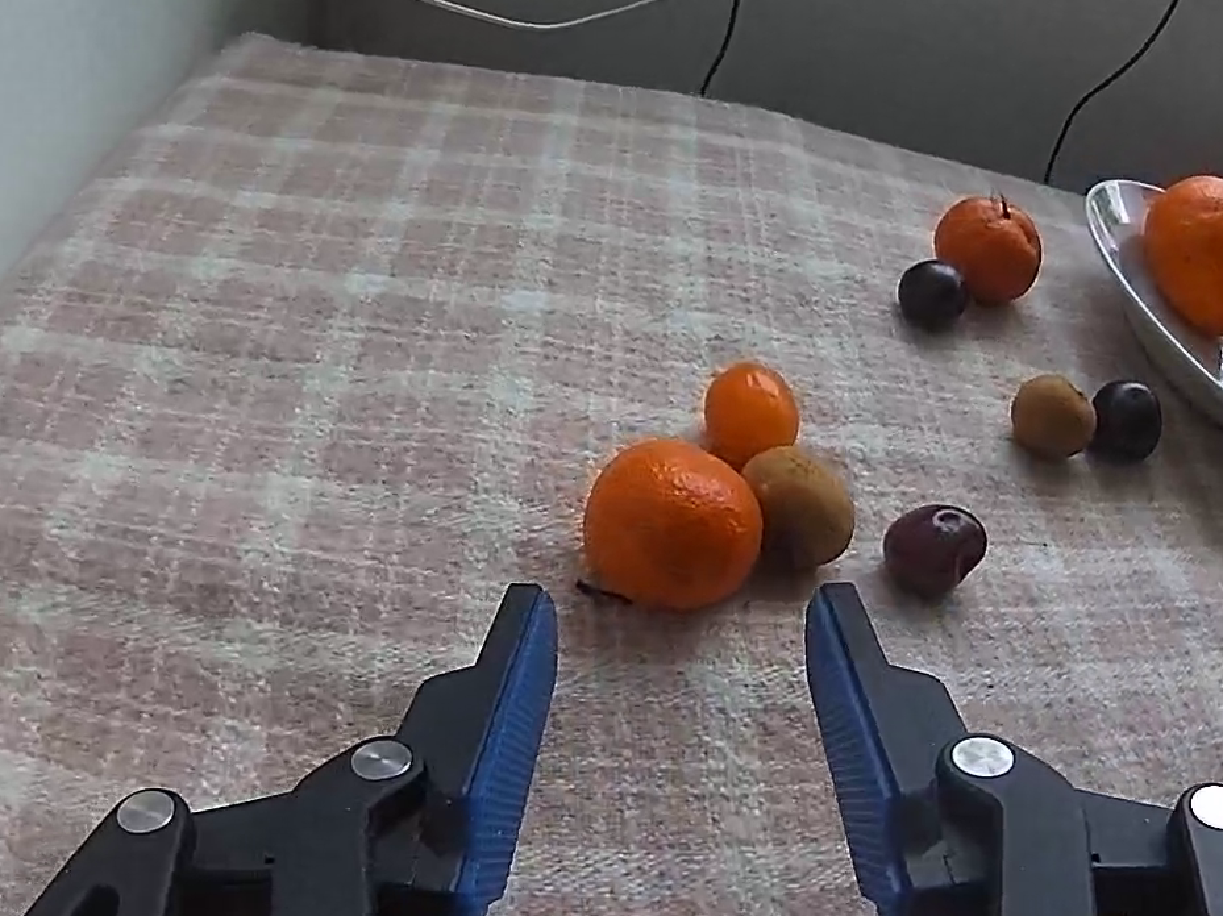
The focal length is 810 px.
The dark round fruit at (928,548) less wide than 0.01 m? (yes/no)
No.
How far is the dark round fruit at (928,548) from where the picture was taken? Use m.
Close to 0.182 m.
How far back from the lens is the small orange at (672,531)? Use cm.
Roughly 15.5 cm from the viewpoint.
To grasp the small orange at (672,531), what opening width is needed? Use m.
roughly 0.036 m
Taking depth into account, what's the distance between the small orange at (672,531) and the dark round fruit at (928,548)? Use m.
That's roughly 0.066 m.
